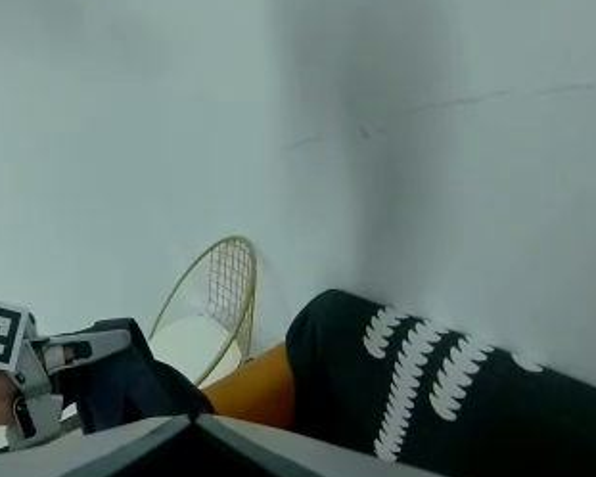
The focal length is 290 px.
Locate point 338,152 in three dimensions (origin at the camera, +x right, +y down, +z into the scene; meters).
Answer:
(0.066, -0.136, 0.475)

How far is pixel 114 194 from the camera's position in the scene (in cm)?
106.2

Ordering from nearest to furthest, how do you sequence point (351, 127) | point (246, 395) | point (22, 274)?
point (351, 127) < point (246, 395) < point (22, 274)

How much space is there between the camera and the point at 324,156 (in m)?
0.50

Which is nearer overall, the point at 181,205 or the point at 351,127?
the point at 351,127

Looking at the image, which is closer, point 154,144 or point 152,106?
point 152,106

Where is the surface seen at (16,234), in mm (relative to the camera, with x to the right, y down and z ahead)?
(-1115, -57, 816)

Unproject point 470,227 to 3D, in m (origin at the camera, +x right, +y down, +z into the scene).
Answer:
(0.213, -0.018, 0.362)

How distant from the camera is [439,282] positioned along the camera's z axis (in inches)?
16.44

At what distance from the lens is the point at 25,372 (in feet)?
0.54

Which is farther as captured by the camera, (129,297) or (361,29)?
(129,297)

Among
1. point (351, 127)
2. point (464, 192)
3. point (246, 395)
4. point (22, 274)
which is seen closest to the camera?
point (464, 192)

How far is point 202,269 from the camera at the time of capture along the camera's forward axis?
42.13 inches

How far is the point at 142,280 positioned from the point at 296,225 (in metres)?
0.91

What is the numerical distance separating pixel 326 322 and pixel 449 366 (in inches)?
9.39

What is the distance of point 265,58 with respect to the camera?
0.49 meters

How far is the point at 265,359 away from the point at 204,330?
0.41 metres

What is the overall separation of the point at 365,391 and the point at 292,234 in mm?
343

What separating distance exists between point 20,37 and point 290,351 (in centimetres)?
155.2

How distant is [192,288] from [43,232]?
69.4 centimetres

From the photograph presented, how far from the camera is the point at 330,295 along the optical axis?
1.941 ft

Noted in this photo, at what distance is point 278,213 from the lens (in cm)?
65.1

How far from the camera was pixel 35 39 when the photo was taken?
77.5cm
